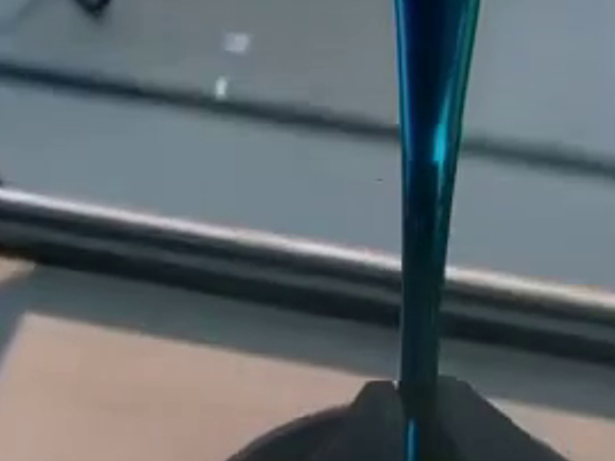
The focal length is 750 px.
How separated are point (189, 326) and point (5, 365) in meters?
0.08

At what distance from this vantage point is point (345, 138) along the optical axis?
165.8 cm

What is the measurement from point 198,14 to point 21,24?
0.42 meters

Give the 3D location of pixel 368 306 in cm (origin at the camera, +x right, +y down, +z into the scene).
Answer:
(2.8, 3.4, 33.4)

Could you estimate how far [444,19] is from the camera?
90 mm

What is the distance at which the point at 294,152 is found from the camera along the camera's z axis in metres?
1.62

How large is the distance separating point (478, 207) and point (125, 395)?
1.31 meters

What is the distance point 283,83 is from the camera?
5.750ft

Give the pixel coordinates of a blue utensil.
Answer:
(421, 141)

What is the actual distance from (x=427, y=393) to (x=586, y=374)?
0.25 metres

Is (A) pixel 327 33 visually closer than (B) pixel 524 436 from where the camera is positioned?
No

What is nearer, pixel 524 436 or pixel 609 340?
pixel 524 436

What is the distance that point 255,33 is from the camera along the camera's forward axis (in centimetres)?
186.9

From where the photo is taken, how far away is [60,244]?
0.35 meters

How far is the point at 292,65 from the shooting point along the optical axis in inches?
70.64

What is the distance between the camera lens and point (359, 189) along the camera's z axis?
5.141 feet

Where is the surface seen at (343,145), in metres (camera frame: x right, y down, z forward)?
(0.079, -0.182, 1.643)

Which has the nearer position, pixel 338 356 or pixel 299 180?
pixel 338 356
